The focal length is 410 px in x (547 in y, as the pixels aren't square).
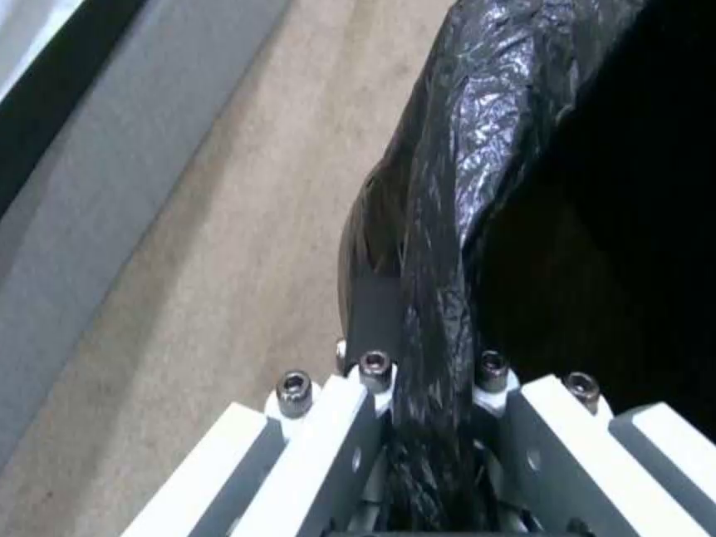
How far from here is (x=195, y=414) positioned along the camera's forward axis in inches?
18.57

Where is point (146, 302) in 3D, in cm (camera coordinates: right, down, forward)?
(-27.0, 3.2, 53.2)

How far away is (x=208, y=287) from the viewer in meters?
0.535

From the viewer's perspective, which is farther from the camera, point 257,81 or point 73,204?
point 257,81

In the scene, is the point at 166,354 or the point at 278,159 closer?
the point at 166,354

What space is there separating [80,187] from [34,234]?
0.189 ft

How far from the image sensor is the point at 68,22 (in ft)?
1.107

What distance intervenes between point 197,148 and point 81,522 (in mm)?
386

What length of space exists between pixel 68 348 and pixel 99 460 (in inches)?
4.47

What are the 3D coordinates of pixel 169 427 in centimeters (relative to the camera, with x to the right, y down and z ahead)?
(-21.3, 13.5, 46.8)

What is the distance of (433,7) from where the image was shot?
732 mm

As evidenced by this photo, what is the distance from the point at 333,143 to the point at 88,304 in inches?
14.08

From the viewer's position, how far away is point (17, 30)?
298 mm

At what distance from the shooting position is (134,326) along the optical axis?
0.519 meters

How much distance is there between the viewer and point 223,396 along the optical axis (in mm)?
478

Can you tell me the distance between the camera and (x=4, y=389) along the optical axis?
435 mm

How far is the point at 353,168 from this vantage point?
59.3 centimetres

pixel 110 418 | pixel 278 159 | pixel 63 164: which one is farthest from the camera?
pixel 278 159

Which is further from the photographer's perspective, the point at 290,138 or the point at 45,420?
the point at 290,138

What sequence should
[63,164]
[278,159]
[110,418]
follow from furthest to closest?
[278,159]
[110,418]
[63,164]

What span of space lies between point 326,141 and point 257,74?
0.559 feet

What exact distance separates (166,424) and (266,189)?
262 mm

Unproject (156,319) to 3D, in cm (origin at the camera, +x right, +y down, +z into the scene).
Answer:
(-25.3, 4.8, 52.2)
